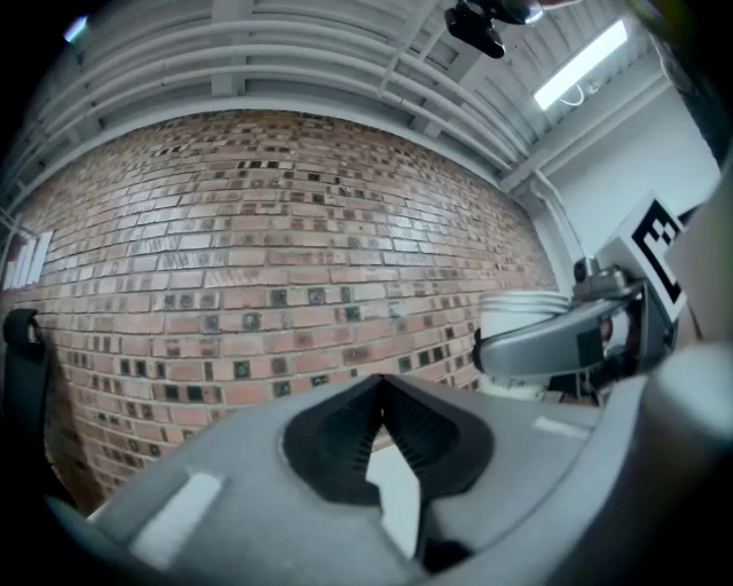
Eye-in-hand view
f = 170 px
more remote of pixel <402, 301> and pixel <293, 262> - pixel <402, 301>
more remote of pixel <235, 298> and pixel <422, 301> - pixel <422, 301>
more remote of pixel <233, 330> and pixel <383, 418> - pixel <233, 330>
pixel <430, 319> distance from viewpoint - 576mm
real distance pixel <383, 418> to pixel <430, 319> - 514mm
